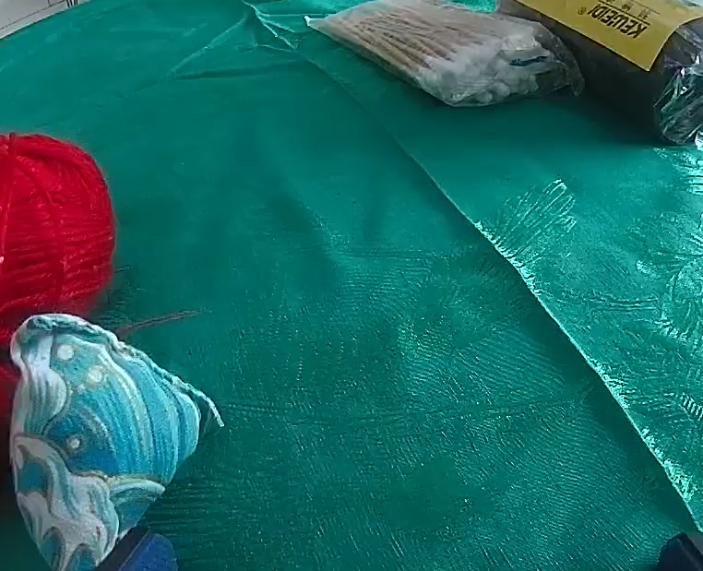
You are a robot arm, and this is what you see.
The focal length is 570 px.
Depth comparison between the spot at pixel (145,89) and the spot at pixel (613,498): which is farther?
the spot at pixel (145,89)
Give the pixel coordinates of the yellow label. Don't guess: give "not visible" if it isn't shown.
(638,34)
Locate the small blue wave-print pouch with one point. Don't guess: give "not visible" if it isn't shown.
(101,437)
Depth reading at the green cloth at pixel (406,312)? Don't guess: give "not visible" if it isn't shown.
150 mm
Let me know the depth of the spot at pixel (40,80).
312 mm
